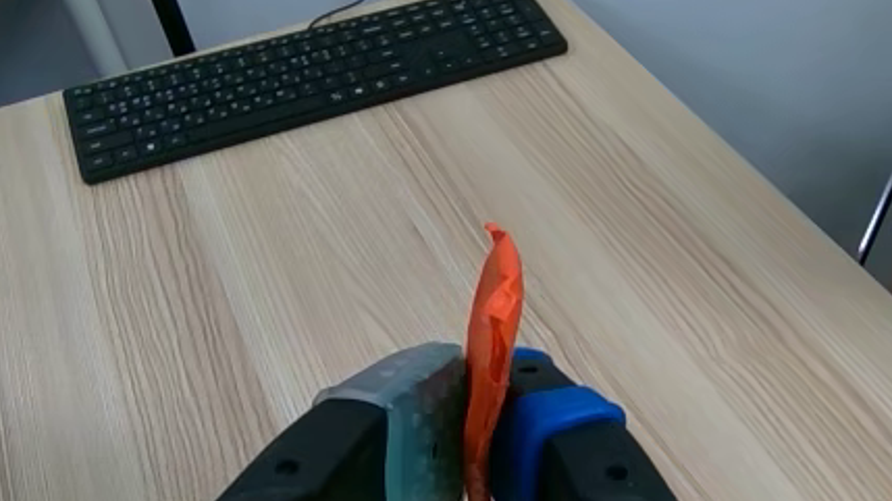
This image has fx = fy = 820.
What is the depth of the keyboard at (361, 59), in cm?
70.4
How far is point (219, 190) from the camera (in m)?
0.628
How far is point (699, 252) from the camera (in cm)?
58.3
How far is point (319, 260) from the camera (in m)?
0.582
